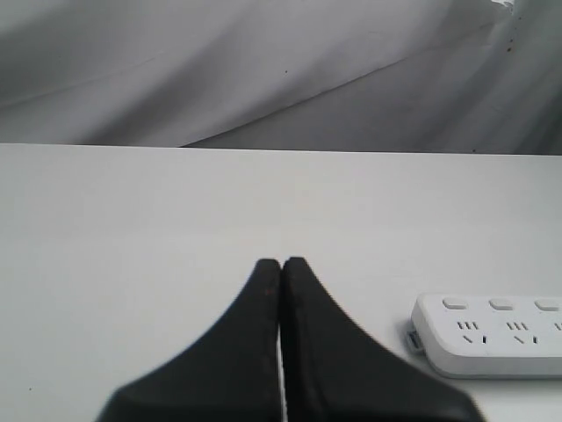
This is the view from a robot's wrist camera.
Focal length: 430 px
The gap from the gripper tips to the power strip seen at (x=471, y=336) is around 27.3cm.
